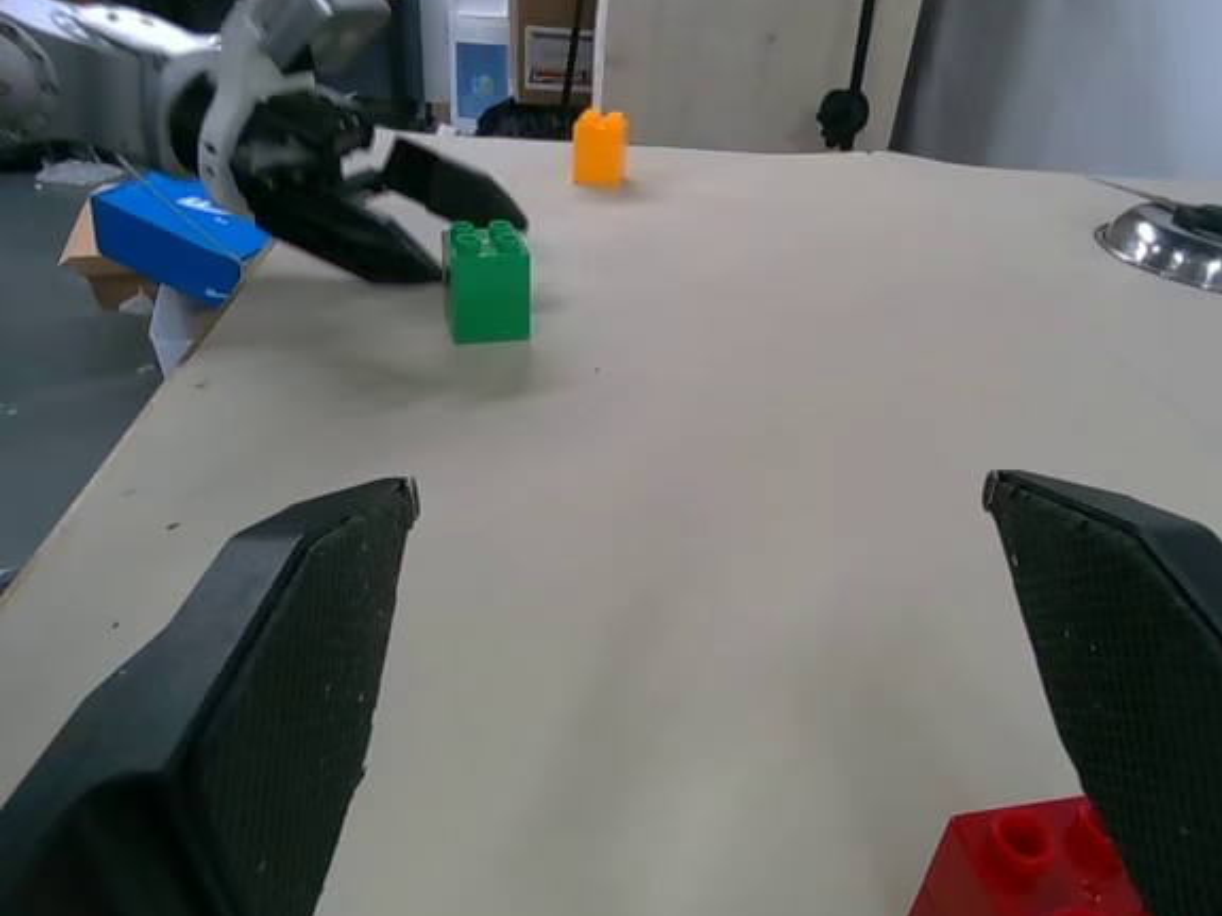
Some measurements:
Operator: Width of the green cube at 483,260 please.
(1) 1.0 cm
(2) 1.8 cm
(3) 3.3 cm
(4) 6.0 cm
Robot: (3) 3.3 cm
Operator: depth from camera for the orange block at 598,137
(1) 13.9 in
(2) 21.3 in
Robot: (2) 21.3 in
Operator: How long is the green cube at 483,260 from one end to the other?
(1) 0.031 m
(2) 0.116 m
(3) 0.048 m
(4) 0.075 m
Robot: (3) 0.048 m
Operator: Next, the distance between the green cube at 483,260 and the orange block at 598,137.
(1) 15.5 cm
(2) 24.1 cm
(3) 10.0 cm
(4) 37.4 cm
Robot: (2) 24.1 cm
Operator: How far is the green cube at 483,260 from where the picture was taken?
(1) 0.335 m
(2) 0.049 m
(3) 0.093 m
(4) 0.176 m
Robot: (1) 0.335 m
